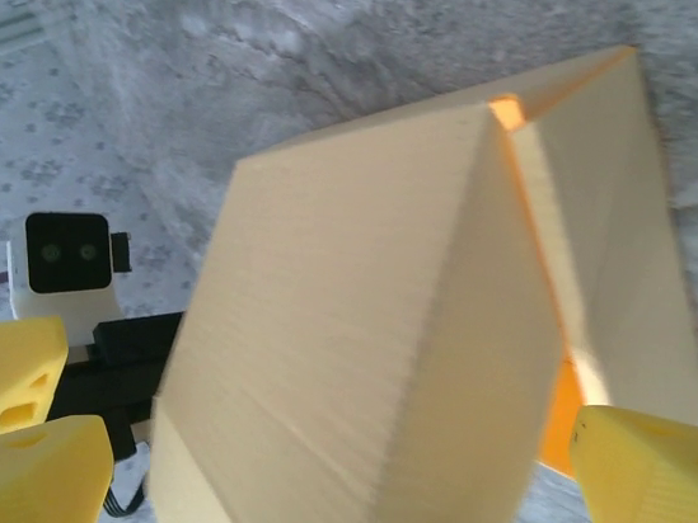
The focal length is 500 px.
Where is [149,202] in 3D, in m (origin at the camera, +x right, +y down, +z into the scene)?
(-0.287, -0.085, 0.701)

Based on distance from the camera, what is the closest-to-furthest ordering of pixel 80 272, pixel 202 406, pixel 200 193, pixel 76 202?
pixel 202 406, pixel 80 272, pixel 200 193, pixel 76 202

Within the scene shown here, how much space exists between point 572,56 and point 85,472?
0.134m

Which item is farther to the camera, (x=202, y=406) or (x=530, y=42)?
(x=202, y=406)

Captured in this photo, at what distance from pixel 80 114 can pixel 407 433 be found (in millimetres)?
742

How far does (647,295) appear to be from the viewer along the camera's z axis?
11.3cm

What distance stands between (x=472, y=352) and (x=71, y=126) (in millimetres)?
735

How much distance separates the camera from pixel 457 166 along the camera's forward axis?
0.291ft

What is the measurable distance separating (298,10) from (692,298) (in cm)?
16.2

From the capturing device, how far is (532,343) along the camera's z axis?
9.6 centimetres

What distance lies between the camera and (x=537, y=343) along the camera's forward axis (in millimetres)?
97

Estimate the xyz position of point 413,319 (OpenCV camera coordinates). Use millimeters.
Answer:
(11, 10, 85)

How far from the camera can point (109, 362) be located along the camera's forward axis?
24.2 centimetres

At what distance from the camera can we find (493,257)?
0.089m

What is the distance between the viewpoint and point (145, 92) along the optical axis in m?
0.405

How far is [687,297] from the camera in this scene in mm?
126

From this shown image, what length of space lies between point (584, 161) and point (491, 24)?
0.180 feet

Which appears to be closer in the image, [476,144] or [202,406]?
[476,144]

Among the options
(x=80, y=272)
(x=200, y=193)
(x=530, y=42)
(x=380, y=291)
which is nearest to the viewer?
(x=380, y=291)

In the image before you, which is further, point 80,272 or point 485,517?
point 80,272

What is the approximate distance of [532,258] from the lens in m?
0.094

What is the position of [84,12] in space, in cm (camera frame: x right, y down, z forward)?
(-23.1, -21.9, 41.8)

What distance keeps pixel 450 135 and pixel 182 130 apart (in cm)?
33.3
